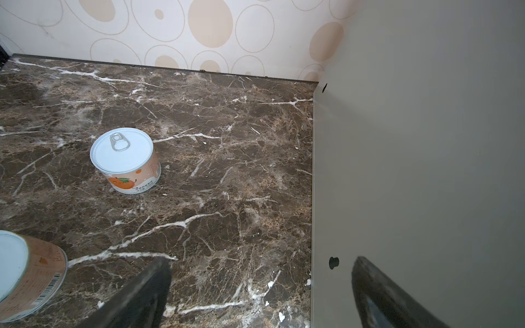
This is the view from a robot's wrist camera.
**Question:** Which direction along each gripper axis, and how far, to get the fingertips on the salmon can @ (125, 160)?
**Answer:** 184 mm left, 23 mm down, 170 mm forward

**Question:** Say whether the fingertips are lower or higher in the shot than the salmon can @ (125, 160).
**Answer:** lower

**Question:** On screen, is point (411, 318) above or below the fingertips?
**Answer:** below

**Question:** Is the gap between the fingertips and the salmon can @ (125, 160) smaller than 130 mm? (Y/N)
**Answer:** N

